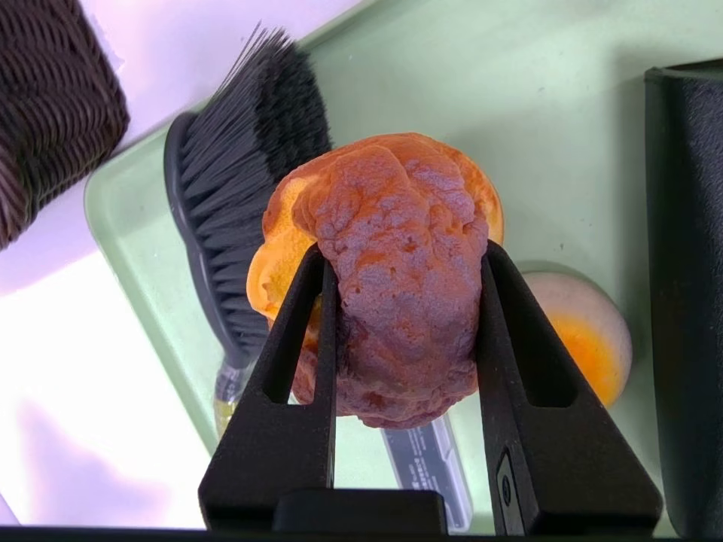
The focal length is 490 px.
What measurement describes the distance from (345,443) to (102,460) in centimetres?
28.1

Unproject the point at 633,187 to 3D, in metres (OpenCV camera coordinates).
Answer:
(0.104, -0.032, 0.187)

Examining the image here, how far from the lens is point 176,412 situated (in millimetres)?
368

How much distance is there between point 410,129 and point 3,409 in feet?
1.729

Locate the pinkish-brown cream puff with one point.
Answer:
(400, 272)

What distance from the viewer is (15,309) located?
419 millimetres

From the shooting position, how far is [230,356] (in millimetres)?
268

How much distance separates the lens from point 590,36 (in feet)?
0.579

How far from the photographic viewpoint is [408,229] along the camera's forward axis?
103 millimetres

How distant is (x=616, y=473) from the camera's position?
6.5cm

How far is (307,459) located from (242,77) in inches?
6.51

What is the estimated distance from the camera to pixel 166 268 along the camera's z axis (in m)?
0.314

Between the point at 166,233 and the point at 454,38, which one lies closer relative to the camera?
the point at 454,38

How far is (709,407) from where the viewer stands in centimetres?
16.7

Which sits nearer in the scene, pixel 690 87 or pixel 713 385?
pixel 690 87

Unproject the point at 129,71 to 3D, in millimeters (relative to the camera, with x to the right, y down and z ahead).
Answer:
(-130, -112, 272)

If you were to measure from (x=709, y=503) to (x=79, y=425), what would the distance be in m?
0.469

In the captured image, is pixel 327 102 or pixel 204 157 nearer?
pixel 204 157
